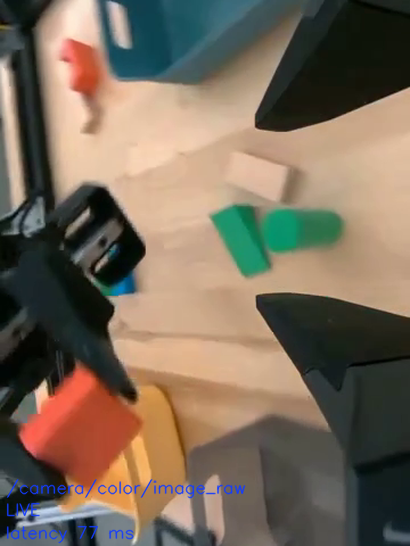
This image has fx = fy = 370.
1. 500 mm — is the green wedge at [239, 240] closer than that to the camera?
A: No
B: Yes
B
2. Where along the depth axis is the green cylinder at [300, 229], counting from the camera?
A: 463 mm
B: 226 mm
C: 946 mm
B
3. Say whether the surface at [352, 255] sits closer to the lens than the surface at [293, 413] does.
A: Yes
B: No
A
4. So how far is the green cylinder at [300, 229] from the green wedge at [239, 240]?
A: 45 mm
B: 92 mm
B
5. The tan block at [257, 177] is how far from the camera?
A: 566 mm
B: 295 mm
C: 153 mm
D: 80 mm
B
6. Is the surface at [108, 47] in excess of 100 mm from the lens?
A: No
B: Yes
B
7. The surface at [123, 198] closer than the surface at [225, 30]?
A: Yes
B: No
B
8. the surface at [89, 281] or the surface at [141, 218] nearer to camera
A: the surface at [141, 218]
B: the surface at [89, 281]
B
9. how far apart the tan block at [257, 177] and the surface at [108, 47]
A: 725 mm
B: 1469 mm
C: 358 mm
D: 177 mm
D
